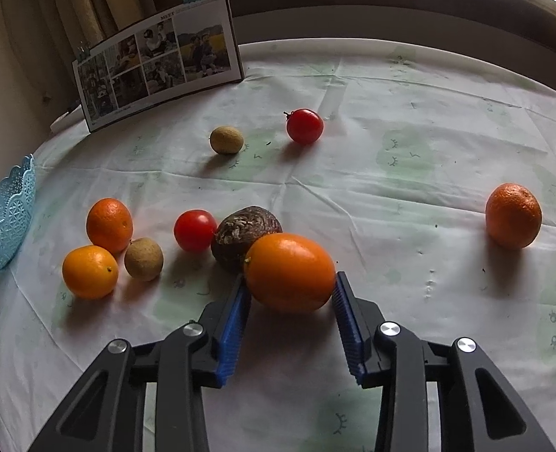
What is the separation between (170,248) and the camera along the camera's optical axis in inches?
6.47

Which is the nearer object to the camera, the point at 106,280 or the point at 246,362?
the point at 246,362

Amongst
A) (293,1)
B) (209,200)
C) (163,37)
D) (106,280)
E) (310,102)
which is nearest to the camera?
(106,280)

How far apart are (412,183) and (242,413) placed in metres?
0.168

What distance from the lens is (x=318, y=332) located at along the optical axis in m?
0.115

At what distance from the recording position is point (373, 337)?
0.073 m

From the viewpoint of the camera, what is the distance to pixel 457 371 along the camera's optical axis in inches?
2.05

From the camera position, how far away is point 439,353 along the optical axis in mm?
66

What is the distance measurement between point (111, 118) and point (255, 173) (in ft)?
1.080

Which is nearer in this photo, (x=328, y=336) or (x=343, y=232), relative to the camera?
(x=328, y=336)

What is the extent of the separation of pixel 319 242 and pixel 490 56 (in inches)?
27.06

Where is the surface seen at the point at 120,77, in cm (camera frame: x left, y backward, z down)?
(25.1, -30.3, -22.6)

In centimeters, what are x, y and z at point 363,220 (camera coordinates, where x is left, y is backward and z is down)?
(-5.0, -14.8, -0.3)

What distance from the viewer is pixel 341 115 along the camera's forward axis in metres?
0.216

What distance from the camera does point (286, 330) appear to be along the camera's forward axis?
11.9cm

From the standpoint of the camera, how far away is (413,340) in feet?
0.220

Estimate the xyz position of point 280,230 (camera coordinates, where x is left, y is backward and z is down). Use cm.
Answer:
(-0.1, -14.2, 0.2)

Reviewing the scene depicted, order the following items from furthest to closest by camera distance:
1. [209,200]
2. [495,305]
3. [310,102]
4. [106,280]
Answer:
[310,102] → [209,200] → [106,280] → [495,305]

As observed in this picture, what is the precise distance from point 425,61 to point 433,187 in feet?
0.840

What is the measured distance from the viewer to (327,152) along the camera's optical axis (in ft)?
0.622

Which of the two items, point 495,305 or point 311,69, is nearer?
point 495,305

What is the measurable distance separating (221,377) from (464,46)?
0.736 m

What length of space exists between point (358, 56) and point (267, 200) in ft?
0.928
